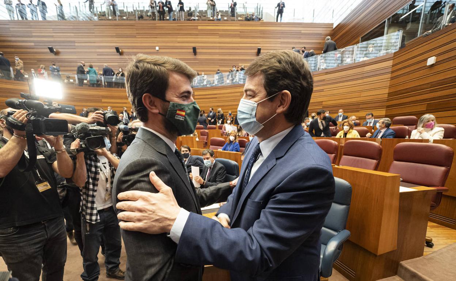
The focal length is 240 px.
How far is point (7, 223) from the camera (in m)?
0.950
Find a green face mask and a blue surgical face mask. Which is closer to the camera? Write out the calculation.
Green face mask: at (183, 116), depth ≈ 69.7 cm
Blue surgical face mask: at (250, 115), depth ≈ 77.5 cm
Depths: 69.7 < 77.5
Closer to the camera: green face mask
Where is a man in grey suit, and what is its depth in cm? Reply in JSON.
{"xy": [162, 160], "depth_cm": 61.2}
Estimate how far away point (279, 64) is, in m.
0.691
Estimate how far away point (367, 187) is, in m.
1.102
